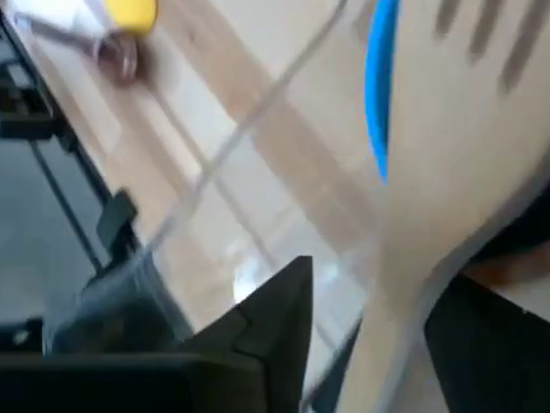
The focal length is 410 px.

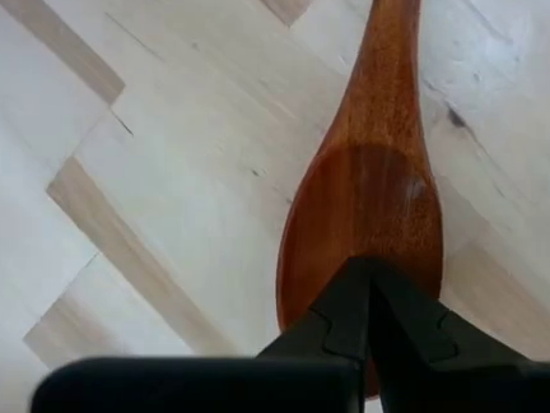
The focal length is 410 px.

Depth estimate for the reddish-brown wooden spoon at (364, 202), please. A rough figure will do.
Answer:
9 cm
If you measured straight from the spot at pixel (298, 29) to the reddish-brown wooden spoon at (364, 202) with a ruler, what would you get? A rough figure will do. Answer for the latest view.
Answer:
4 cm
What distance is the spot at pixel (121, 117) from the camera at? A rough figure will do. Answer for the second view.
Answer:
11 cm
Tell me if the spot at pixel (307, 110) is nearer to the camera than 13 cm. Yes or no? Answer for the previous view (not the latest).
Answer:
No
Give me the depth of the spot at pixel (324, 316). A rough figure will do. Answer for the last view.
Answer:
7 cm
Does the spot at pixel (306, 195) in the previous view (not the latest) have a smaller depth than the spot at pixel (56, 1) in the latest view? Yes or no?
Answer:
No
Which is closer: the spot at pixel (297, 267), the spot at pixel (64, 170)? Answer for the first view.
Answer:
The spot at pixel (297, 267)
